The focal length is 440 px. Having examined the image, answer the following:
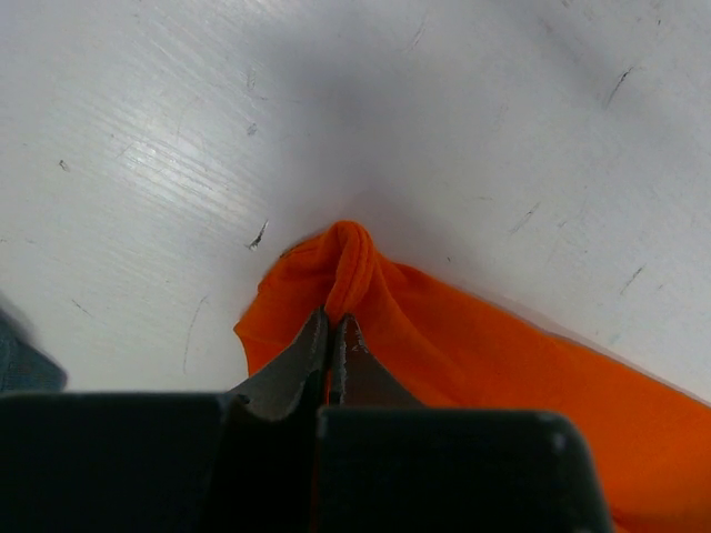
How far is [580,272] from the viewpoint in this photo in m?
0.190

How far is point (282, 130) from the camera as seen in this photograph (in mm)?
150

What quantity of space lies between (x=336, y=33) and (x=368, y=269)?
0.079m

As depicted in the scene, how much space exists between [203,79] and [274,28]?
2.8cm

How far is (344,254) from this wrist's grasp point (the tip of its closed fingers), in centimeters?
2.5

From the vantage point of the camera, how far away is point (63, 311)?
0.172 metres

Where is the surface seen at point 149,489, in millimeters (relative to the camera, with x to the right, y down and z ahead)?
(-14, 15, 30)

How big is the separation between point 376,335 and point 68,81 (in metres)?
0.137

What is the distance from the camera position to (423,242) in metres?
0.175

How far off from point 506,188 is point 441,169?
2.8 centimetres

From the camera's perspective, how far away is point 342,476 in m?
0.031

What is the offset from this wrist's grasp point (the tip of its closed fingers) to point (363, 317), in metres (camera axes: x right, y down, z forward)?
(0.010, 0.001, 0.017)

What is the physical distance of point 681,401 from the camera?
0.230m

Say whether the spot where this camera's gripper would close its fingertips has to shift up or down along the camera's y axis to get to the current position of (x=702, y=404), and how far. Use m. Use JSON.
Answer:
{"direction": "down", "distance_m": 0.057}

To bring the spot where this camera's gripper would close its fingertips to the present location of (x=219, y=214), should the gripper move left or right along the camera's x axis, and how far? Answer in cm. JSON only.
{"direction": "left", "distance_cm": 4.4}

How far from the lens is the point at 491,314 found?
187 mm

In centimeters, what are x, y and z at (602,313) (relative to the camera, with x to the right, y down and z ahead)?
(11.6, 2.1, 20.2)

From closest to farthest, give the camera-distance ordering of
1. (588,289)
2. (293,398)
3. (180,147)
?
1. (293,398)
2. (180,147)
3. (588,289)

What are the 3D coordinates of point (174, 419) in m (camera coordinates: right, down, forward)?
(-0.014, 0.011, 0.033)

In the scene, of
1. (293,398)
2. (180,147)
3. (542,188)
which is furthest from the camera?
(542,188)

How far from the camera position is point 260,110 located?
0.147 metres

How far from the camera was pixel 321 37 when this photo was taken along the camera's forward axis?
139 mm

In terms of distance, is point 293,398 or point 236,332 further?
point 236,332

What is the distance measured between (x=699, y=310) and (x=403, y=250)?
0.500 ft

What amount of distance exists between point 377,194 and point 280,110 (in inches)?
1.80

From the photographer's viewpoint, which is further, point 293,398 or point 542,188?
point 542,188
